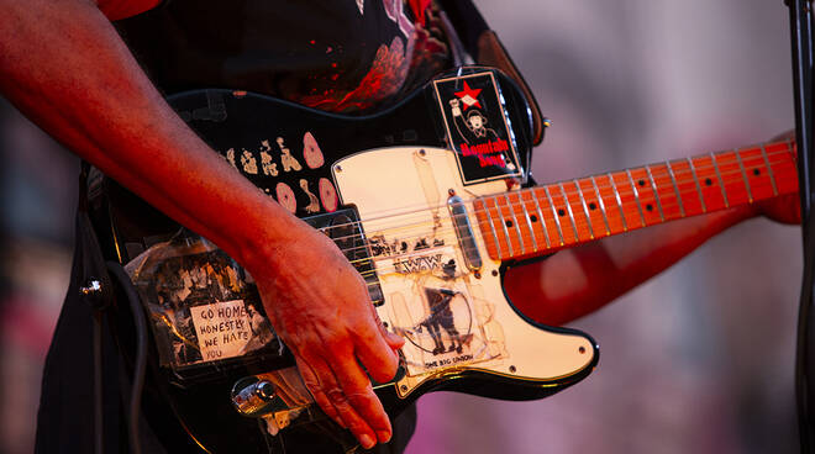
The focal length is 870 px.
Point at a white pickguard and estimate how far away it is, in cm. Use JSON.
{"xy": [448, 296], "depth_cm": 73.9}
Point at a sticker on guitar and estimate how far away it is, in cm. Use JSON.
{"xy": [434, 305], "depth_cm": 73.3}
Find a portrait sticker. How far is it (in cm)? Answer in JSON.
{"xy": [477, 127], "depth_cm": 79.2}
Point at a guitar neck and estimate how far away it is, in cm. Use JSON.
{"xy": [631, 199], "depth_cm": 82.4}
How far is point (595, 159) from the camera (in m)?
1.22
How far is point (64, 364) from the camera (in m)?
0.71
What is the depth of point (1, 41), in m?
0.56
